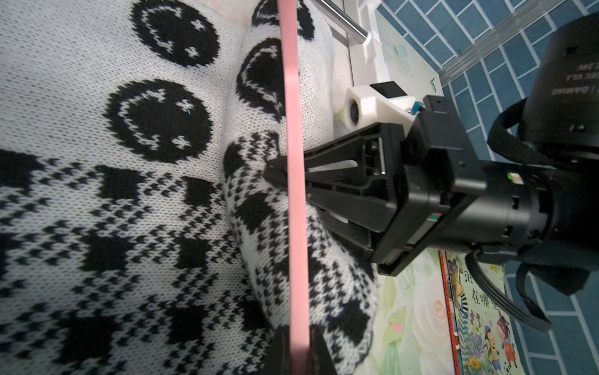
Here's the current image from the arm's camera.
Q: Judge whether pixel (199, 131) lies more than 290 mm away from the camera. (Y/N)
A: N
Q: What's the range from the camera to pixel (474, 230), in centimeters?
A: 11.7 cm
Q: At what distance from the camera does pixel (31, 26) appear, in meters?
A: 0.133 m
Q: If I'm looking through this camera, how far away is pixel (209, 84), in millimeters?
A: 185 mm
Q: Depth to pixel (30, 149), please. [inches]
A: 4.6 in
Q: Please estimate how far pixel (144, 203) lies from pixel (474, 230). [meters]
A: 0.185 m
